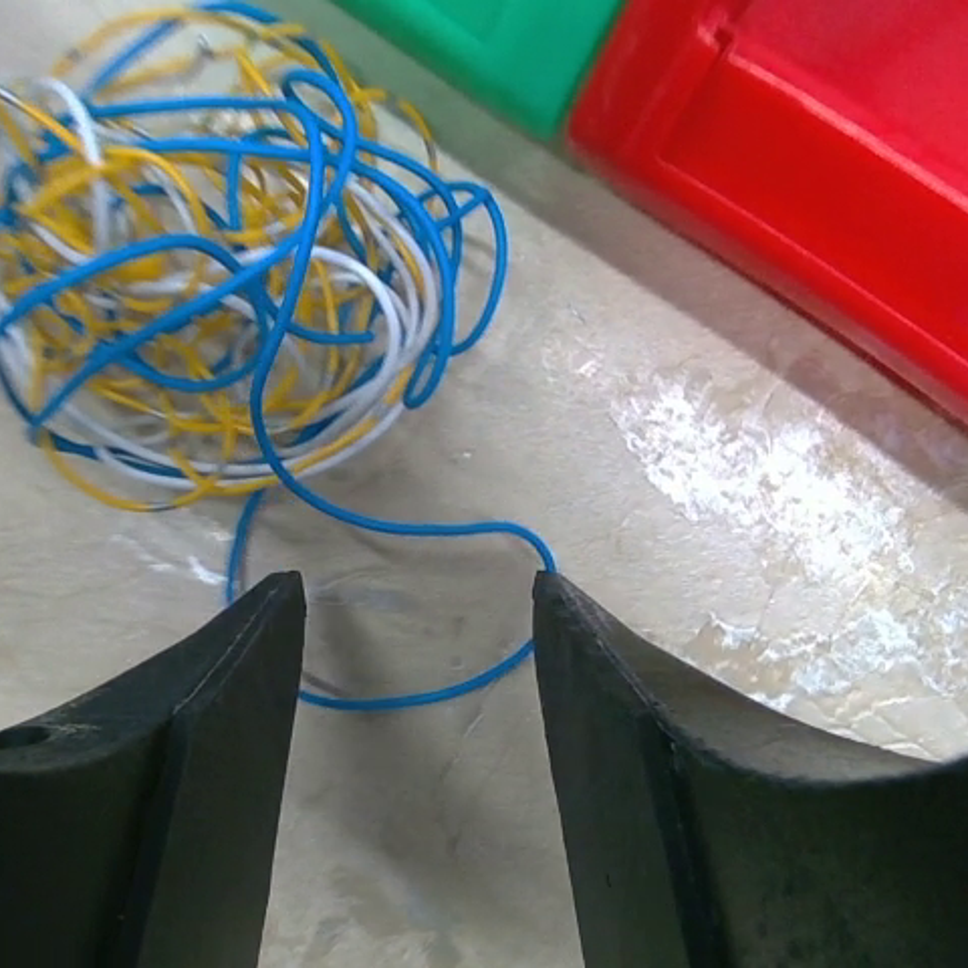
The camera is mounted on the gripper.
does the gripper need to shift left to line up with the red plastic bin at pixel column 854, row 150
no
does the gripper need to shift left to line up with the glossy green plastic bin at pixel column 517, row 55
no
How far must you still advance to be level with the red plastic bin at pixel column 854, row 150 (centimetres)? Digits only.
2.8
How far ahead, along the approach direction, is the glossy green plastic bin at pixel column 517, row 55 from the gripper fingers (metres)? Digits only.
0.050
